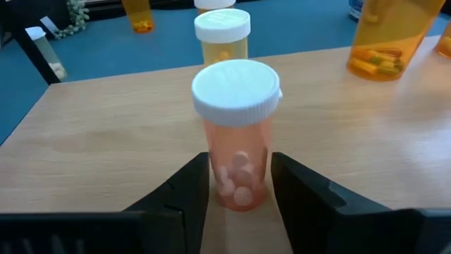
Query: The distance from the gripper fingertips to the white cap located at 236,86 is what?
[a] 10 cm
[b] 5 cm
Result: b
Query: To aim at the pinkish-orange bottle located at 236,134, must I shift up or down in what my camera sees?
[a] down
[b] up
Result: b
